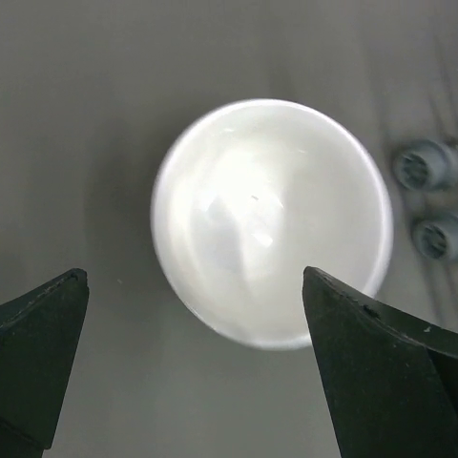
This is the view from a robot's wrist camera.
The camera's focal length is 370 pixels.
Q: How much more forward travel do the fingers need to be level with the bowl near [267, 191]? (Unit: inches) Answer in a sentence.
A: Only counting the approach direction, the bowl near [267, 191] is forward of the fingertip plane by 2.9 in.
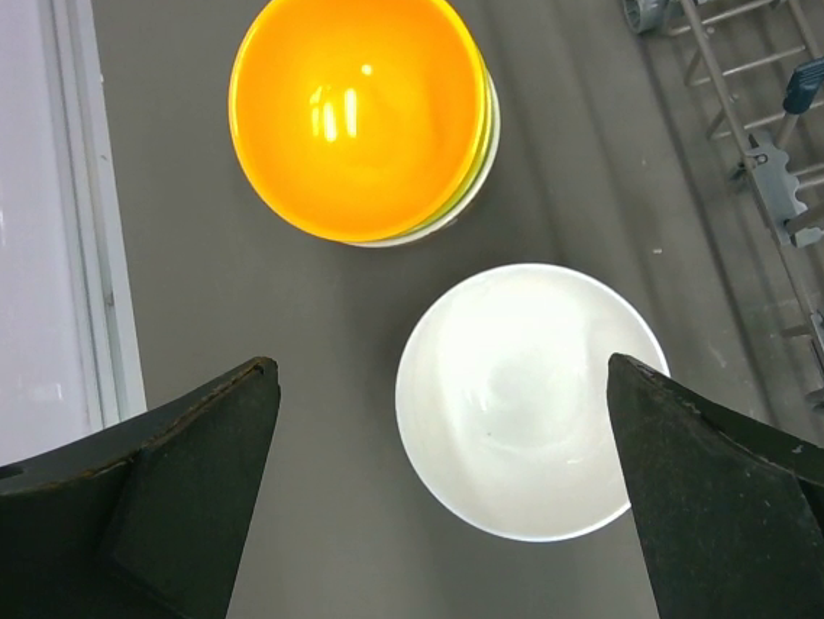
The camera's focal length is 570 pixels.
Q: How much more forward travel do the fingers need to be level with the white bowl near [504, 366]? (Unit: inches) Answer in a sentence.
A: Only counting the approach direction, the white bowl near [504, 366] is forward of the fingertip plane by 3.4 in.
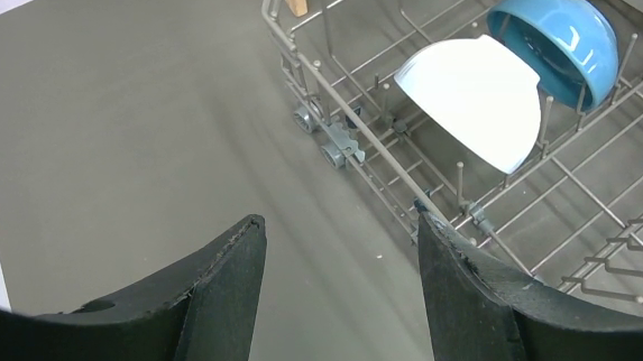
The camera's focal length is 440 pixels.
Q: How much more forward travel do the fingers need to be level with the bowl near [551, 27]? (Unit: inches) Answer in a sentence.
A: Only counting the approach direction, the bowl near [551, 27] is forward of the fingertip plane by 7.8 in.
